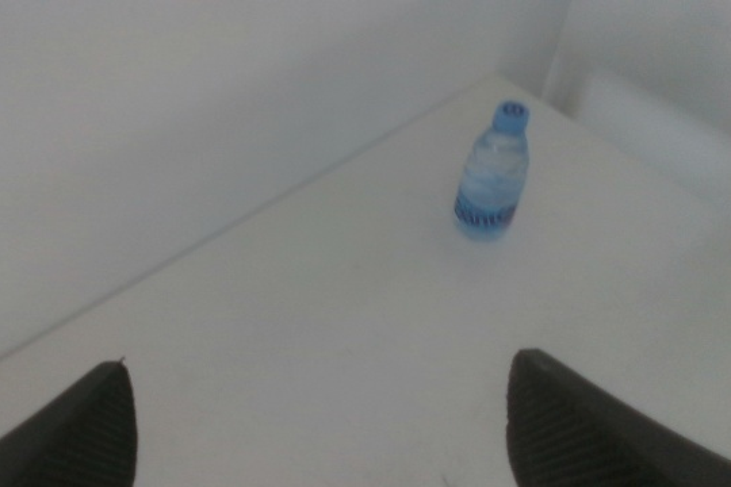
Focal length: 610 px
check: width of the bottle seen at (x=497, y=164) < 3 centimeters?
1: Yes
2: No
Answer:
2
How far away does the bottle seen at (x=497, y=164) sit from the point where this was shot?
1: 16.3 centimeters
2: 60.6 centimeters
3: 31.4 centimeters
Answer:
2
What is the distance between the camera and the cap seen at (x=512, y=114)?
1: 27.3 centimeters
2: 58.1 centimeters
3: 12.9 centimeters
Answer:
2
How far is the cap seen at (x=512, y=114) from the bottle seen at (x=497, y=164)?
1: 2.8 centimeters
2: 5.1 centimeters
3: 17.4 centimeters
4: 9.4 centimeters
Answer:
2
